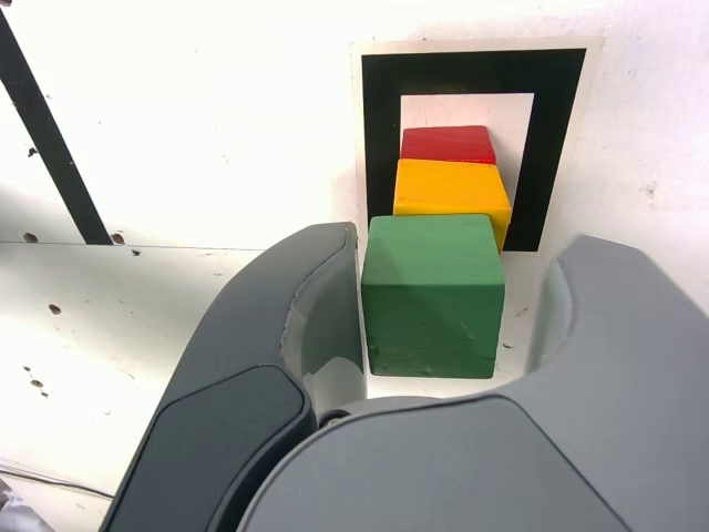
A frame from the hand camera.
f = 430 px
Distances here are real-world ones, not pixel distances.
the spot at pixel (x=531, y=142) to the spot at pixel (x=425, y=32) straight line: 7.3 cm
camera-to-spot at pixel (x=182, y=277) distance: 29.3 cm
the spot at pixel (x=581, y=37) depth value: 18.3 cm
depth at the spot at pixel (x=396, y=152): 22.3 cm
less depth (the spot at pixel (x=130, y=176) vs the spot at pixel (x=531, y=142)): the spot at pixel (x=531, y=142)
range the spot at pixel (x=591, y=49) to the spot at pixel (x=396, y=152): 9.6 cm
